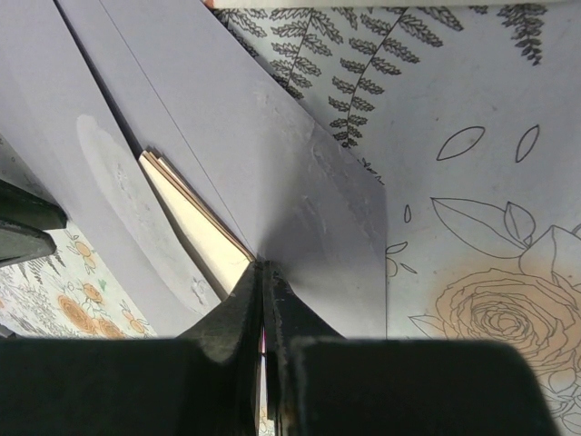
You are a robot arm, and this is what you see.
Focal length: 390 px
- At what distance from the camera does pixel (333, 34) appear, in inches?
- Pixel (333, 34) sits about 3.7 inches away.
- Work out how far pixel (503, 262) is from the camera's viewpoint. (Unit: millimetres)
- Pixel (503, 262) sits about 106 millimetres away.
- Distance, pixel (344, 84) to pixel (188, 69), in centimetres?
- I'd say 4.9 centimetres.
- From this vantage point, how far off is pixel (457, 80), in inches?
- That's 3.5 inches.
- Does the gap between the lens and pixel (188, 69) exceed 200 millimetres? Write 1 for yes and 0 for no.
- 0
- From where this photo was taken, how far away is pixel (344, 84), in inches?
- 3.9 inches.
